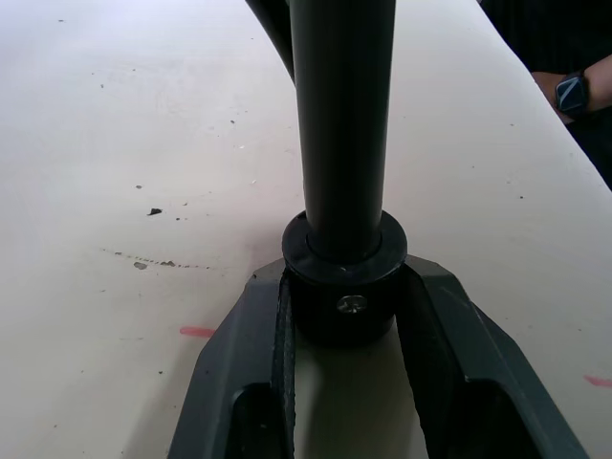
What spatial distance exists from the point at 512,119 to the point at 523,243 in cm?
8.9

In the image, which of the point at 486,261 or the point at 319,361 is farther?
the point at 486,261

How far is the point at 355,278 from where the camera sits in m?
0.076

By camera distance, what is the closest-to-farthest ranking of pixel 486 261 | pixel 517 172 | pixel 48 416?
1. pixel 48 416
2. pixel 486 261
3. pixel 517 172

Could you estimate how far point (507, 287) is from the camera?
109 mm

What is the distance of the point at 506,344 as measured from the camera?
6.4 cm

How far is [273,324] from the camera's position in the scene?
0.067 m

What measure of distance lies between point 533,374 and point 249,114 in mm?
159

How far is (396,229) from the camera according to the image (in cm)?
8.5

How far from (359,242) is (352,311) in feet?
0.049

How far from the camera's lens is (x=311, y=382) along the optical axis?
90 mm

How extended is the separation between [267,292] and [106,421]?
48 millimetres

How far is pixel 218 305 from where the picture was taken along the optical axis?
104 mm

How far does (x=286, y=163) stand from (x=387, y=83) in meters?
0.092

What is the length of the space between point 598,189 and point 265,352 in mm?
147

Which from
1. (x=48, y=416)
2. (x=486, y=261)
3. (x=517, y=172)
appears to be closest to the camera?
(x=48, y=416)

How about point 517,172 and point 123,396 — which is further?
point 517,172

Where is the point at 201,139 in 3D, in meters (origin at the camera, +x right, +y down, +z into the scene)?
(-0.047, -0.041, 0.166)

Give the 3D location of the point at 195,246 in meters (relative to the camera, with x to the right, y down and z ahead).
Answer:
(-0.036, 0.005, 0.120)

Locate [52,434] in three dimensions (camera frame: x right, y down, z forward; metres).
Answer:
(-0.056, 0.044, 0.081)

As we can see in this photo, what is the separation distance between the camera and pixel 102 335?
3.87 inches

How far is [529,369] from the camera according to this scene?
2.40 inches

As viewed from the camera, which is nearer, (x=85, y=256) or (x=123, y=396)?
(x=123, y=396)
